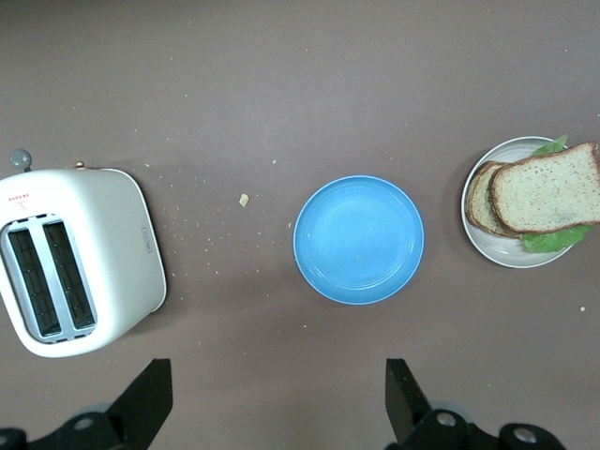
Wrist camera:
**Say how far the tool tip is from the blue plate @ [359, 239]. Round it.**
~42 cm

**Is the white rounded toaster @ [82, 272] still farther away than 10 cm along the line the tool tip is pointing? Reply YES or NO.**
YES

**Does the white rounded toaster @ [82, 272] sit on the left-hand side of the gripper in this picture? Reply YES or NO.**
YES

